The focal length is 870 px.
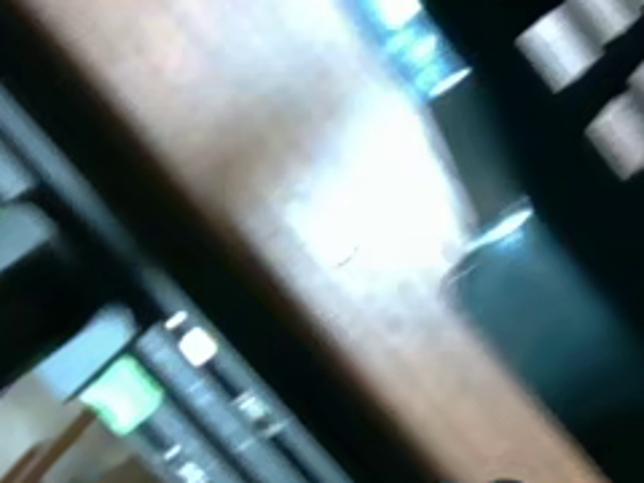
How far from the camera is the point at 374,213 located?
203 millimetres

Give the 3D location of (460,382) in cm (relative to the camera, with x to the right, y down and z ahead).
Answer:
(3.4, 3.5, 21.2)

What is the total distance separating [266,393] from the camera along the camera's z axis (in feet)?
0.738

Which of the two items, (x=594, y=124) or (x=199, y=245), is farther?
(x=199, y=245)

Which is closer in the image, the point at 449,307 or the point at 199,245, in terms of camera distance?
the point at 449,307

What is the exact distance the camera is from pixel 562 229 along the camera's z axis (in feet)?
0.255

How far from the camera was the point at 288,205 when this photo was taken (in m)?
0.215

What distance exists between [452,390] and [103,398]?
10.1 cm

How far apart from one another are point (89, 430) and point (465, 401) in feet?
5.763

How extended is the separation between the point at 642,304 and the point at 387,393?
0.497ft

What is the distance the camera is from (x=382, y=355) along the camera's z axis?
0.222 m

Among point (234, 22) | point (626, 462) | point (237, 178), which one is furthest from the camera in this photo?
point (237, 178)

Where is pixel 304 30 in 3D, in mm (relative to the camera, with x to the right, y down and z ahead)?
(-3, -45, 191)

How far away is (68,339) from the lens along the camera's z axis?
239 millimetres

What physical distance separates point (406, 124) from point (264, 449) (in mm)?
98

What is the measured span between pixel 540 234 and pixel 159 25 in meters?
0.154

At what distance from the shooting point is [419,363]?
216mm

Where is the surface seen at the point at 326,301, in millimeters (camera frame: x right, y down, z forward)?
(2, 15, 223)

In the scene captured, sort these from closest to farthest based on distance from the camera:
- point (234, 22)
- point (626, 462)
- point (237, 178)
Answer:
point (626, 462)
point (234, 22)
point (237, 178)

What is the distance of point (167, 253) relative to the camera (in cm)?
22.7

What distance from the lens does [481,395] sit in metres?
0.211

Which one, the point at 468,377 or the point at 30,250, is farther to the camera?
the point at 30,250

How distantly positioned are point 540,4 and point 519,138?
0.82 inches
